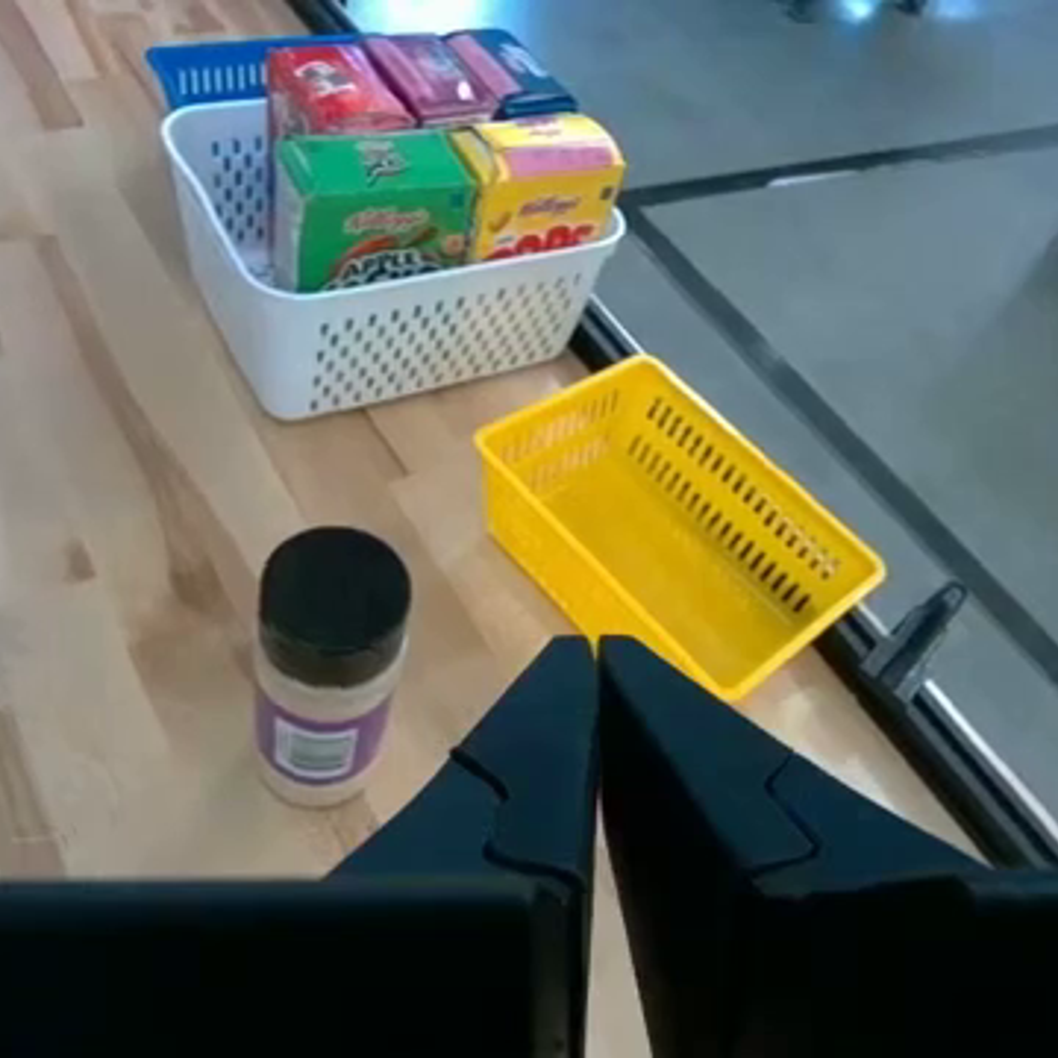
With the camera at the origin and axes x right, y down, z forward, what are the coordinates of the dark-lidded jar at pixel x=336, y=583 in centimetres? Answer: (-5.4, 1.6, 28.1)
